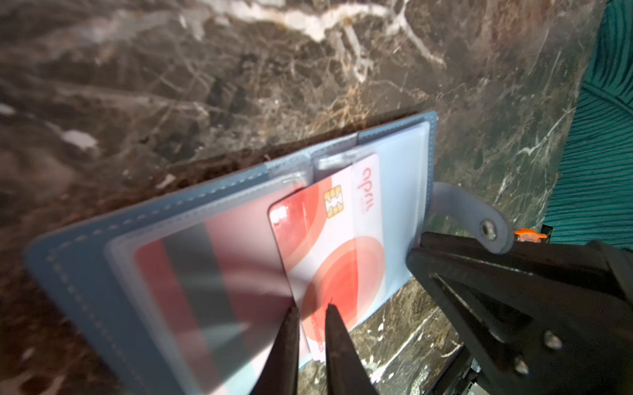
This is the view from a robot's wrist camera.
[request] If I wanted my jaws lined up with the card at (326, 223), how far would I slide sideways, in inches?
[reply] I'd say 0.3 inches right.
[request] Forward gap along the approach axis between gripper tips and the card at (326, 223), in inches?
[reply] About 0.6 inches, forward only.
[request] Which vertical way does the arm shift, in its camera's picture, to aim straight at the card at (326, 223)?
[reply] In the picture, up.
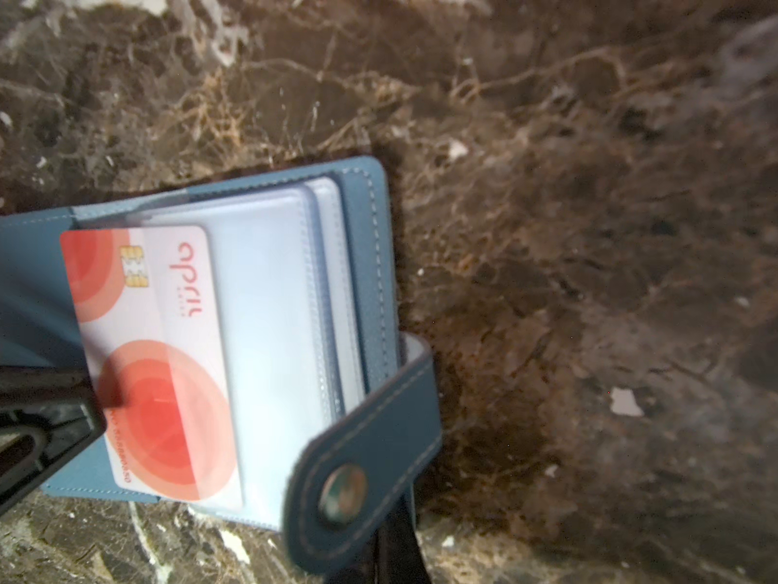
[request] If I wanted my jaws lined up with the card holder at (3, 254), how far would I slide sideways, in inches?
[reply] I'd say 5.0 inches left.
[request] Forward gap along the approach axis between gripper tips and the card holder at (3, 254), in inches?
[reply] About 1.9 inches, forward only.
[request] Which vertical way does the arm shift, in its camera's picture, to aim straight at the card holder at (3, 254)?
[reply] In the picture, up.
